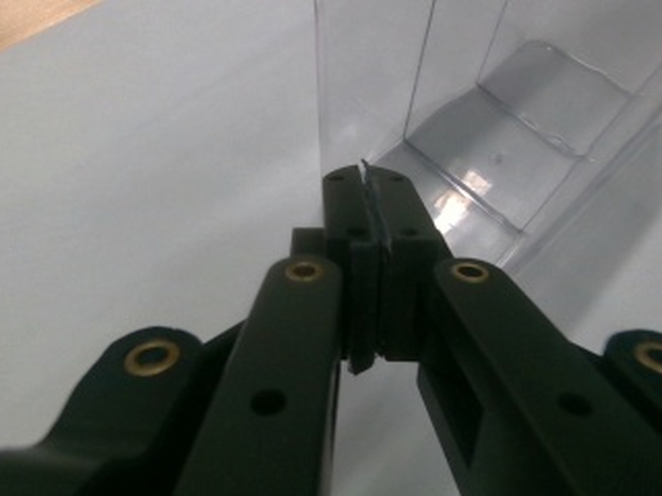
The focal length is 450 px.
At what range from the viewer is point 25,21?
21.7 cm

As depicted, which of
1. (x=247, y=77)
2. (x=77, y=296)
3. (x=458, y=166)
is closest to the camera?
(x=77, y=296)

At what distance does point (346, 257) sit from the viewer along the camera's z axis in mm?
88

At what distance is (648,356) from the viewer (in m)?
0.06

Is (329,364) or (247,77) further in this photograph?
(247,77)

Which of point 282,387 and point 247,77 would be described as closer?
point 282,387

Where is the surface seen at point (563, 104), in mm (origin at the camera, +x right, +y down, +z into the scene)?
(87, -54, 166)

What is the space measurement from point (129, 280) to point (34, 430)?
1.81 inches

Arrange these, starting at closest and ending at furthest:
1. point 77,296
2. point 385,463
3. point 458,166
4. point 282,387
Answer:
point 282,387 < point 385,463 < point 77,296 < point 458,166

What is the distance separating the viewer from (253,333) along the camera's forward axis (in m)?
0.07

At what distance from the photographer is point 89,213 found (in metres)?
0.15

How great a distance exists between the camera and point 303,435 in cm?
5.0

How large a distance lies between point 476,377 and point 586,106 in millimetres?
144

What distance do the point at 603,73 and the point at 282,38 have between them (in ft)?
0.42

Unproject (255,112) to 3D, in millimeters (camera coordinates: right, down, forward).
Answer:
(-28, -51, 167)

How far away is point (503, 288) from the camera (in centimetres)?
7.6

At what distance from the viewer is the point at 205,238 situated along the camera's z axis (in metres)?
0.14

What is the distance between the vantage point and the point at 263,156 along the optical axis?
157 millimetres

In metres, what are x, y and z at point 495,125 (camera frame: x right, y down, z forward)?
(0.059, -0.044, 0.161)

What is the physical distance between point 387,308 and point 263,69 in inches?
5.05

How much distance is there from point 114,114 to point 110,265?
6.4 cm

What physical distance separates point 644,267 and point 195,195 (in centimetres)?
14.3
